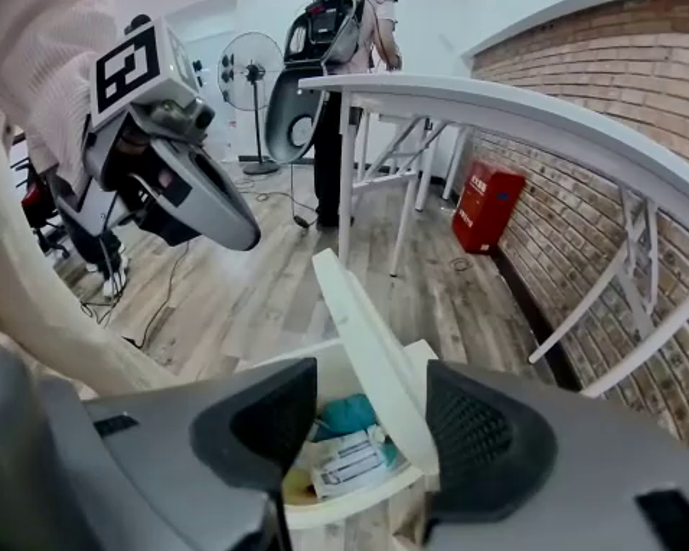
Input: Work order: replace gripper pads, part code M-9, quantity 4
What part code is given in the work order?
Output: M-9
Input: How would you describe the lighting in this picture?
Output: Bright and fairly even
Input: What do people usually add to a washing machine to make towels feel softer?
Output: Fabric softener
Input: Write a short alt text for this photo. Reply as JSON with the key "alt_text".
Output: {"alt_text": "Gripper jaws around the pale lid of a container with items inside, in a room with a white table and a brick wall"}
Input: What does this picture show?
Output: A gripper's dark-padded jaws are at the raised lid of a pale container on or near a wood-look floor, with a second gripper, a white table, a standing fan and a person nearby.
Input: Estimate the real-world distance between the surface at (482,253) and the point at (349,456). Report lengths in mm.
Output: About 1290 mm.
